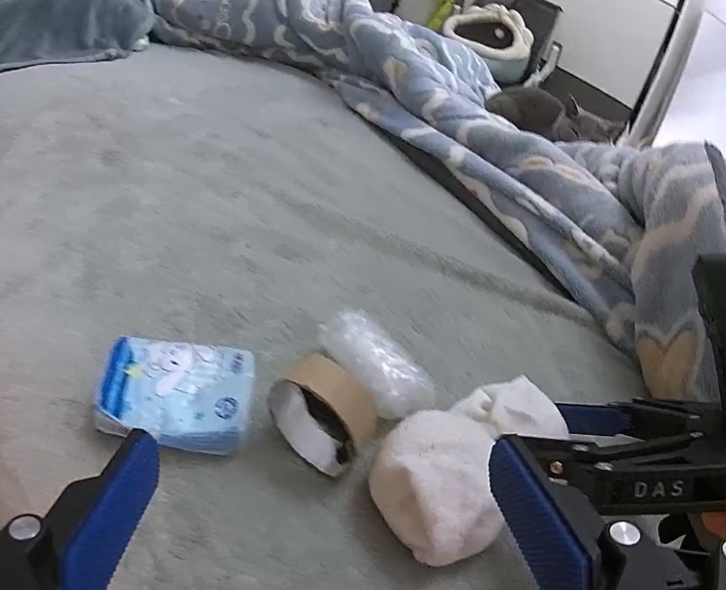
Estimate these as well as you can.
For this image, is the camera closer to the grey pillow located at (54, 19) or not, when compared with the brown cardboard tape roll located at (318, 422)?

no

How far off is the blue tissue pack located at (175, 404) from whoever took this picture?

Looks like 18.7 cm.

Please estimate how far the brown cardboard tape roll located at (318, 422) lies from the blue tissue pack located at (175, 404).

It comes to 6.9 cm.

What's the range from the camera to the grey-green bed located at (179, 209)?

Its depth is about 33.0 cm.

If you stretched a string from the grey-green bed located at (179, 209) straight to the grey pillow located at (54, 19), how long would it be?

I'd say 69.4 cm.

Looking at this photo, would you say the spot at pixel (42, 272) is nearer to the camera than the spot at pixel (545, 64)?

yes

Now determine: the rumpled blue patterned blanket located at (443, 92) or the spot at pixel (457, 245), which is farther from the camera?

The rumpled blue patterned blanket located at (443, 92) is deeper.

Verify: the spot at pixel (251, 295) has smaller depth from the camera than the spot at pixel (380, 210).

yes

